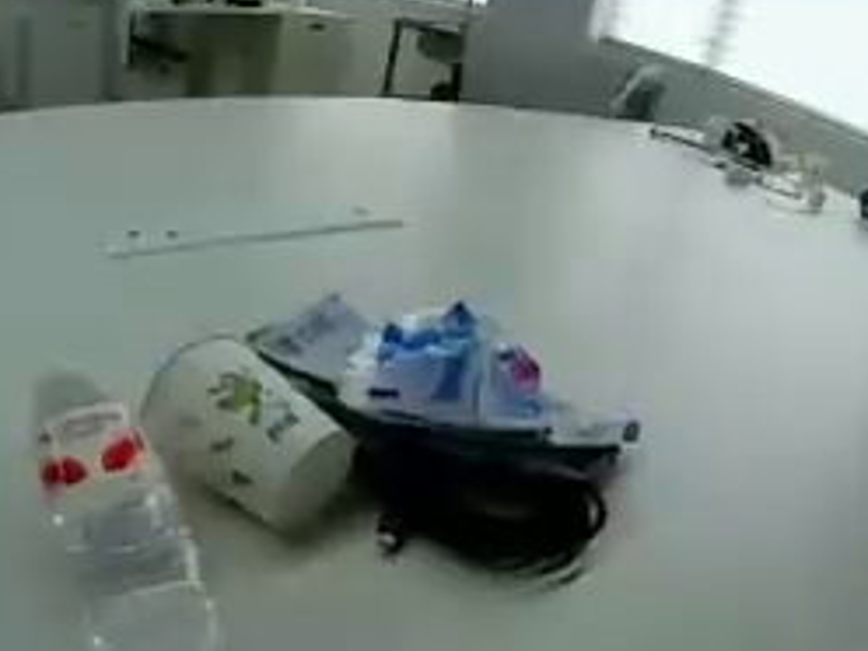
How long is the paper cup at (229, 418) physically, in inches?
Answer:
Approximately 3.7 in.
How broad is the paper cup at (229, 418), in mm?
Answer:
Approximately 57 mm.
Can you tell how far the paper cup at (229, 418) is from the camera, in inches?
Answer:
Approximately 11.9 in.
